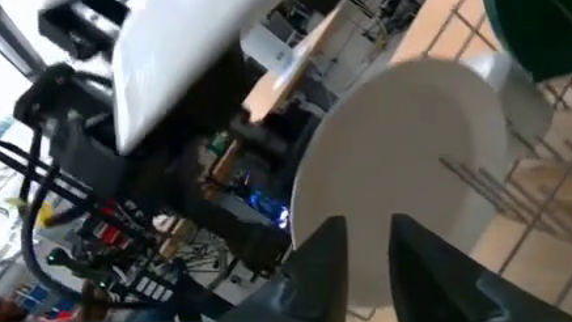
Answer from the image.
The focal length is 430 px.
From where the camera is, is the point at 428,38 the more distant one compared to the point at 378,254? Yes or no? Yes
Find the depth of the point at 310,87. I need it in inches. 97.0
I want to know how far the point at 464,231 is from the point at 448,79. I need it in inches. 6.2
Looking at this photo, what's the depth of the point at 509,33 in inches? 13.1
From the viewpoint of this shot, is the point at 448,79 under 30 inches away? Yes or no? Yes
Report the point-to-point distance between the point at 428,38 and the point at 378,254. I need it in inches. 29.5
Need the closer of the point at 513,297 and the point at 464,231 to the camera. point at 513,297
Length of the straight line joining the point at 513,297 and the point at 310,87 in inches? 96.3
